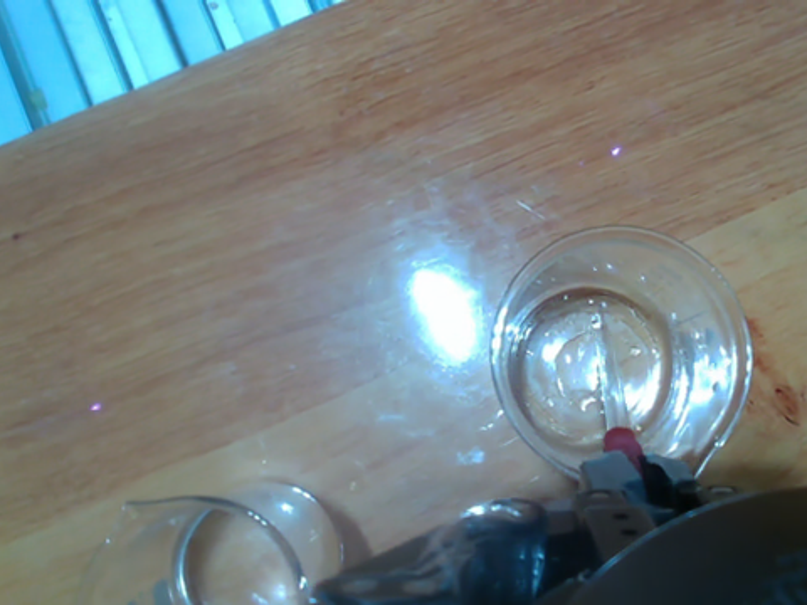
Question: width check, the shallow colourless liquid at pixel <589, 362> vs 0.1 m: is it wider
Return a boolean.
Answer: False

